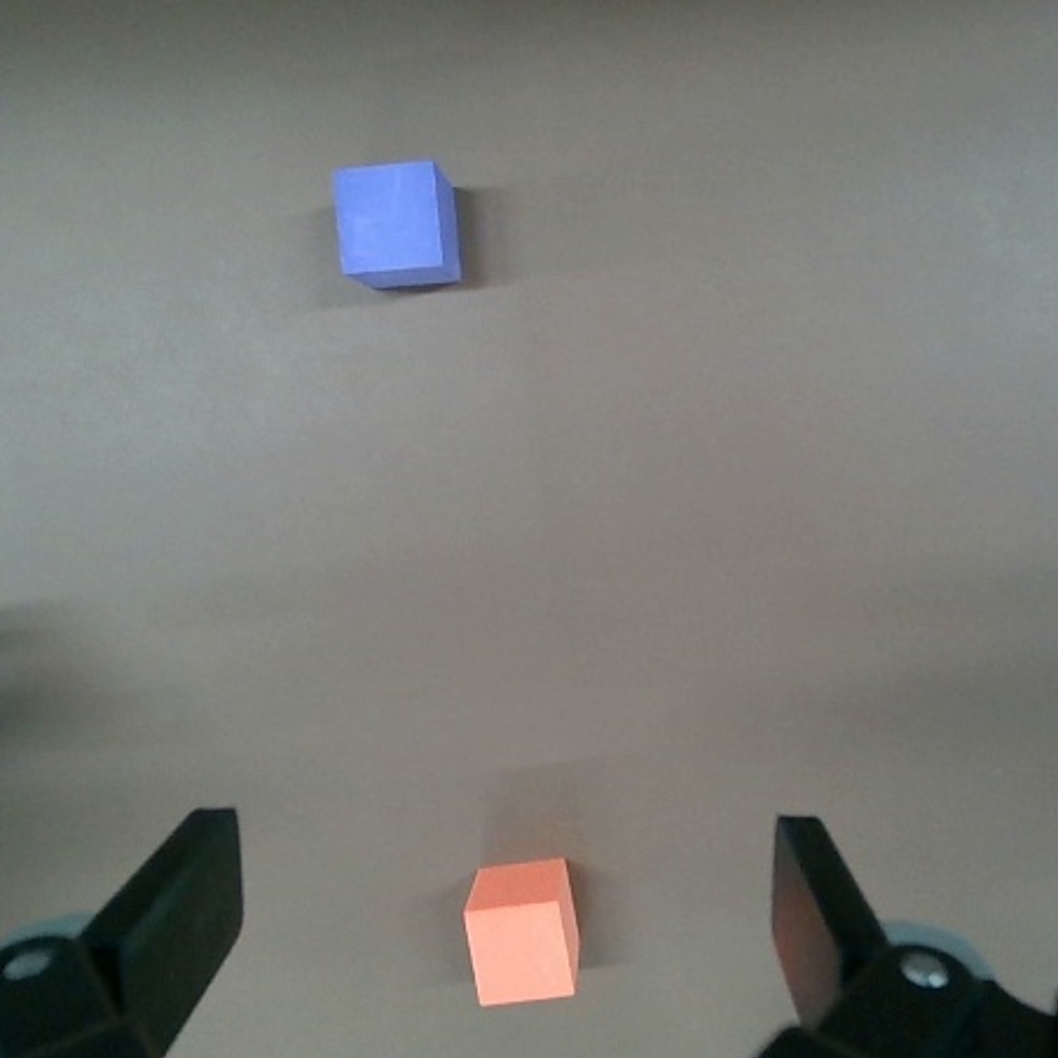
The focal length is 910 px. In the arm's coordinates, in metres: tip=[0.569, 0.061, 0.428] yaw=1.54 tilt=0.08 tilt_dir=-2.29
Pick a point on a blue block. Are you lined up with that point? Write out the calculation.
Blue block: at (394, 207)
Where the gripper would land: (592, 550)
Gap right in the picture ~ -0.108 m
Gap up in the picture ~ 0.205 m
Picture right, in the arm's axes = (cos(yaw), sin(yaw)) = (cos(1.54), sin(1.54)) = (0.031, 1.000)
Picture up, in the arm's axes = (-sin(yaw), cos(yaw)) = (-1.000, 0.031)
Move = gap right * picture right + gap up * picture up = -0.108 * (0.031, 1.000) + 0.205 * (-1.000, 0.031) = (-0.208, -0.102) m
New position = tip + move = (0.569, 0.061) + (-0.208, -0.102) = (0.361, -0.041) m
Length of the move = sqrt((-0.208)**2 + (-0.102)**2) = 0.232 m
Lined up (within 0.02 m)? 0.232 >= 0.02, so no
